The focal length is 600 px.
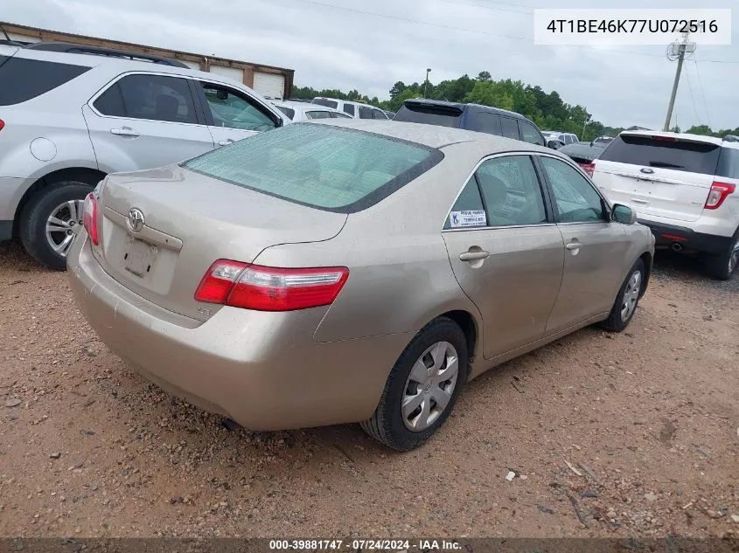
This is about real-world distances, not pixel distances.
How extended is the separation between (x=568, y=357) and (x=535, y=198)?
59.2 inches

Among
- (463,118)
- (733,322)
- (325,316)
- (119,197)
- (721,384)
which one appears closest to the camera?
(325,316)

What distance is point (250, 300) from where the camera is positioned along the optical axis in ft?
7.37

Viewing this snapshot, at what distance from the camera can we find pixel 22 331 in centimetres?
384

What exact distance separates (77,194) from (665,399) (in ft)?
15.4

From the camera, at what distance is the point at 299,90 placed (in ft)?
208

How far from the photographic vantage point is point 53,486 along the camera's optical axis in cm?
251

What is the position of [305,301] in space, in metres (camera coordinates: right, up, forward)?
(-0.24, -0.10, 2.28)

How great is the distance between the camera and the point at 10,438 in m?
2.78

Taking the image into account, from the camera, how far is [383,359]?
260 centimetres

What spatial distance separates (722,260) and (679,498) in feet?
17.8

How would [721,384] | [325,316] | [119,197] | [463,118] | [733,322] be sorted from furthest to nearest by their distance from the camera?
[463,118]
[733,322]
[721,384]
[119,197]
[325,316]

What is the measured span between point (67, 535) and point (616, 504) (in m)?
2.43

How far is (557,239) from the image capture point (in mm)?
3709

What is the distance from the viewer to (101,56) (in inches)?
209

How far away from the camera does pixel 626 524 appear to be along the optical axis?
9.05 feet

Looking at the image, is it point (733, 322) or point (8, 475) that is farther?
point (733, 322)

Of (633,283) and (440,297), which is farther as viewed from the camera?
(633,283)

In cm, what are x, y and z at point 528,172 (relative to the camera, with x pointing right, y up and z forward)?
(99, 65, 374)

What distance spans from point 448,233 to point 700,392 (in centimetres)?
262

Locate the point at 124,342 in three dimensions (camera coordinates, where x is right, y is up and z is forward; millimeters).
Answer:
(-1064, -285, 2604)

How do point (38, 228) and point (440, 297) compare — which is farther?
point (38, 228)

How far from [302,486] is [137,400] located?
1.09 metres
